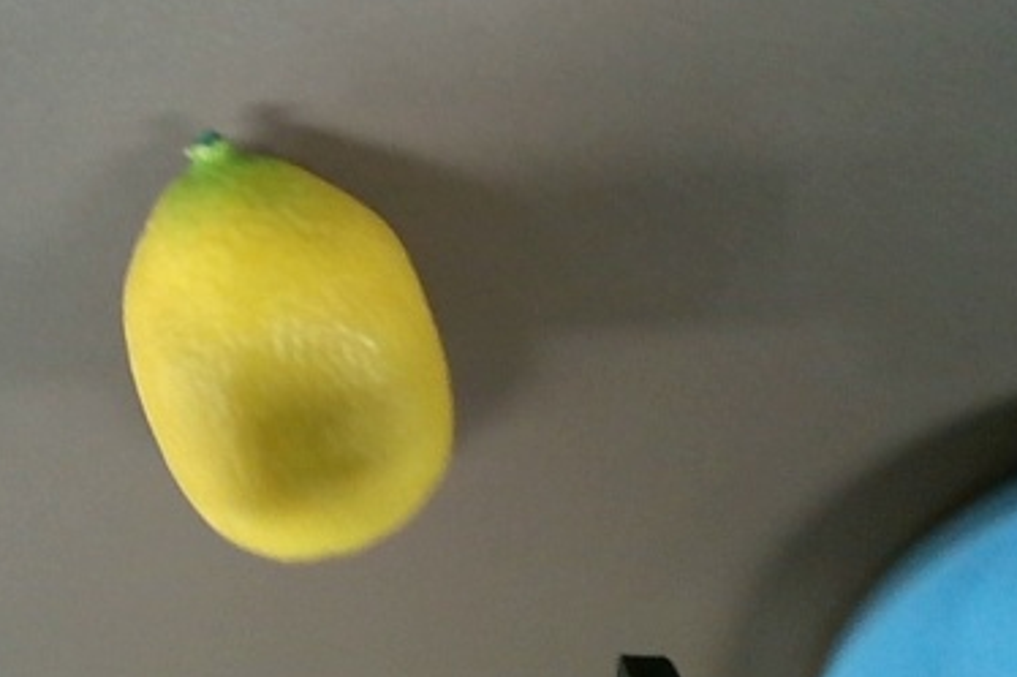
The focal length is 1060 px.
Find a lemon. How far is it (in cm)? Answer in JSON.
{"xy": [284, 360], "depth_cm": 19.0}
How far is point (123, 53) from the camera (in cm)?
22.2
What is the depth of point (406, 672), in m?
0.308
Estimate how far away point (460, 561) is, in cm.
28.5
